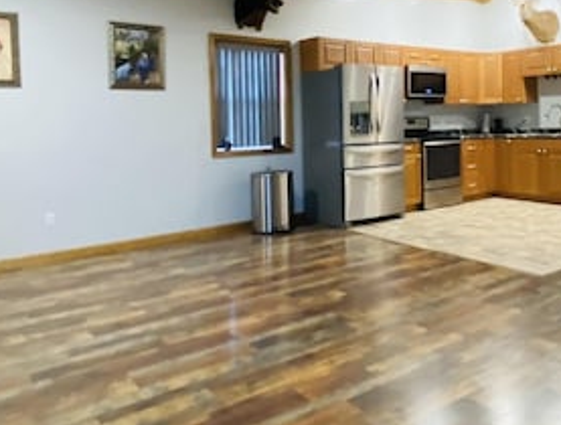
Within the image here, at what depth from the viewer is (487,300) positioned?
372 cm

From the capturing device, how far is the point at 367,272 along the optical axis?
4.59 meters

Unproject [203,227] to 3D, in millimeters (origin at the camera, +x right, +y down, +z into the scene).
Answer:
(-793, 128, 6286)

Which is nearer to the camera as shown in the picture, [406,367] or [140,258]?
[406,367]

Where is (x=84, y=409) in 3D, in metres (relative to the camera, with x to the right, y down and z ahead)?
(-0.84, 0.84, 2.73)

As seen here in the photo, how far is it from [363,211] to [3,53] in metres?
3.91

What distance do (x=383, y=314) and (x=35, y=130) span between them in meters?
3.62

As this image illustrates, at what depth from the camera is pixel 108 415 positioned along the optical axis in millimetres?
2655

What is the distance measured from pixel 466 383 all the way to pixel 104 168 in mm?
4149

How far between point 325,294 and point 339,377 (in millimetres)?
1287

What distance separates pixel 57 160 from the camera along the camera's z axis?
5489 millimetres

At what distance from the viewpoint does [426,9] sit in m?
7.66

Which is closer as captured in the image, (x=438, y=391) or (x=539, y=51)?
(x=438, y=391)

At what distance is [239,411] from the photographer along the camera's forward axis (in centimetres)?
260

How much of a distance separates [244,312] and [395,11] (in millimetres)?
5224

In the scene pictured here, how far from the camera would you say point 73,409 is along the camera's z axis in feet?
8.97

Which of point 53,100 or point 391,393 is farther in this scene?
point 53,100

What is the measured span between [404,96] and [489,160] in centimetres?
185

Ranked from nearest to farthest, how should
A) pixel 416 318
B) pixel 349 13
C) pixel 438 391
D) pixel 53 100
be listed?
pixel 438 391 → pixel 416 318 → pixel 53 100 → pixel 349 13

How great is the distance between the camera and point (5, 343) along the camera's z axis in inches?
141

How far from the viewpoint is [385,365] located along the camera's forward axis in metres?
2.92

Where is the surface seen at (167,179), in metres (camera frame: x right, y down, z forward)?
(-1.14, -0.37, 6.04)

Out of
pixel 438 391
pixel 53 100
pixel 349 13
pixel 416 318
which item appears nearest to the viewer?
pixel 438 391
